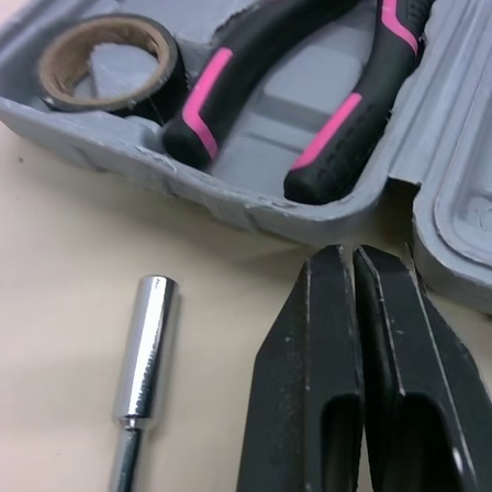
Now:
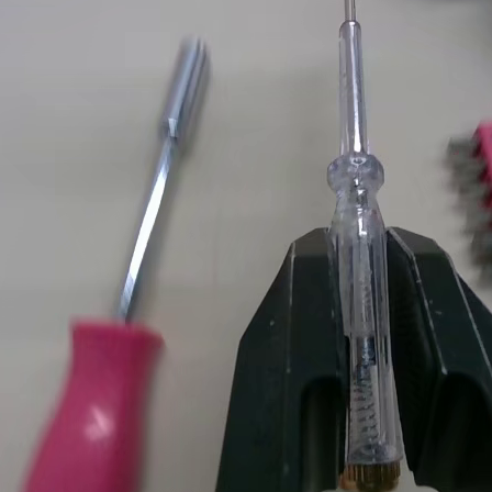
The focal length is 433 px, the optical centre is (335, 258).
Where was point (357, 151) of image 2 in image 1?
hidden
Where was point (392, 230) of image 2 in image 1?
on the gripper
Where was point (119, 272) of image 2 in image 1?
out of view
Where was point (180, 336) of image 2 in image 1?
out of view
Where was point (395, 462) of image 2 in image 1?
on the gripper
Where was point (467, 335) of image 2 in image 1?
on the gripper
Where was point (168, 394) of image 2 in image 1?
out of view
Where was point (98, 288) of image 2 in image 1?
out of view
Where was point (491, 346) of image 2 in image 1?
on the gripper
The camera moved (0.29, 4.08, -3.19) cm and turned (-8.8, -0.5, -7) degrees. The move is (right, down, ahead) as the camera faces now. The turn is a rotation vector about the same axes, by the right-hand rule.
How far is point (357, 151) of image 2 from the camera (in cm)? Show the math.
In image 1: hidden, so can't triangulate
Depth by eye ≈ 10.9 cm
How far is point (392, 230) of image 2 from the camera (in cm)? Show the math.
In image 1: it moves with the camera, so can't triangulate
Depth by eye ≈ 9.6 cm
